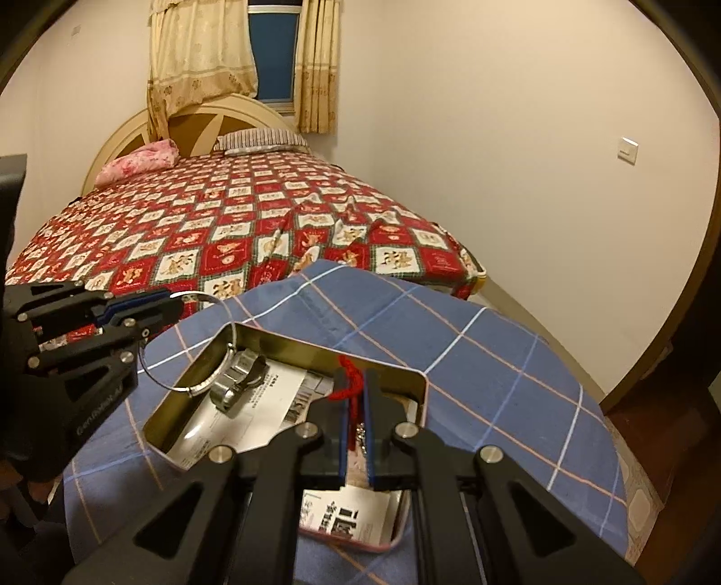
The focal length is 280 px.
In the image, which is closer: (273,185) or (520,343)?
(520,343)

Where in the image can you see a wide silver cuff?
(238, 378)

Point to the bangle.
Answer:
(198,389)

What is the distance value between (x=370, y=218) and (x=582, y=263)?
0.993 metres

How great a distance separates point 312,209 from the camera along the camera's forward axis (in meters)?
0.624

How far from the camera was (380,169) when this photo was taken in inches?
86.22

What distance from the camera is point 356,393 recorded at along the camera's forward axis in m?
0.103

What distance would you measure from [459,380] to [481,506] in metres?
0.237

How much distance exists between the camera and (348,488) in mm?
181

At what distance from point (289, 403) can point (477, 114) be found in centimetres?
164.5

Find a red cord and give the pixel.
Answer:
(346, 366)

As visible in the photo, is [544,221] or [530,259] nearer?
[544,221]

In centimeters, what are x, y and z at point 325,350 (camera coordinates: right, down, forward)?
(-2.3, 3.8, 24.3)

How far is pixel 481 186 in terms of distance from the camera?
1.303m

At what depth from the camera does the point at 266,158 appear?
4.460ft

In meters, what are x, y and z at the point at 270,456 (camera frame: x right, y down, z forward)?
(-0.022, 0.040, 0.065)

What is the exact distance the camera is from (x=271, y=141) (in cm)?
155.7

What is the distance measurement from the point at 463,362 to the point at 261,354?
0.220m

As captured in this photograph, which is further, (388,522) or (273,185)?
(273,185)

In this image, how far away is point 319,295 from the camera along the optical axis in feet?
1.130

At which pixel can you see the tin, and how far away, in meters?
[422,383], 0.224 meters
